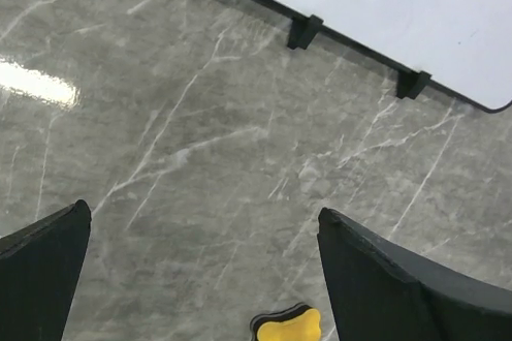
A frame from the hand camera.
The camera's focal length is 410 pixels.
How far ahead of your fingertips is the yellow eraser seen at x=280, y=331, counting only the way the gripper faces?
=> 4.8 centimeters
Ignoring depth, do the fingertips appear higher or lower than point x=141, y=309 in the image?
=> higher
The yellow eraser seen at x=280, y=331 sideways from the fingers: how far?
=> right 6.6 centimeters
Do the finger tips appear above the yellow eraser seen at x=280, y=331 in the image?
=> yes
